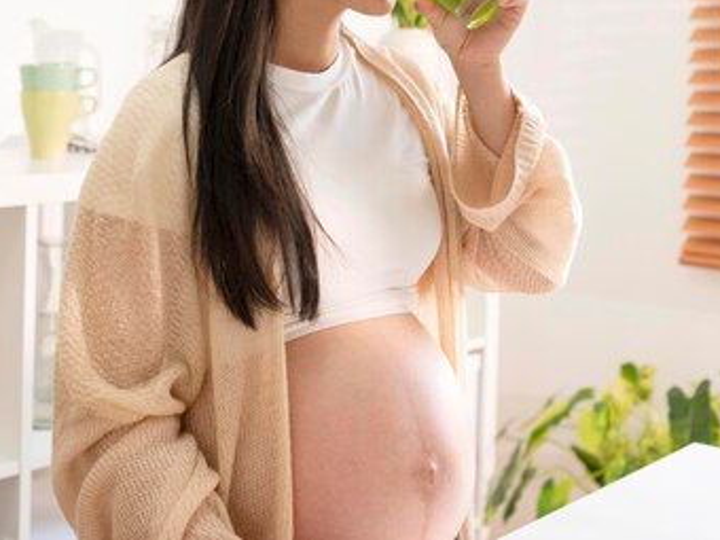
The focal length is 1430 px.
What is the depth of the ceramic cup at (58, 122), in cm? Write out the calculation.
Edge pixels: (52, 89), (52, 164)
Actual span ≈ 10.7 cm
Span in the image = 164 - 89 = 75 px
Depth = focal length · actual span / span in the image = 1430 · 10.7 / 75 = 204.0 cm
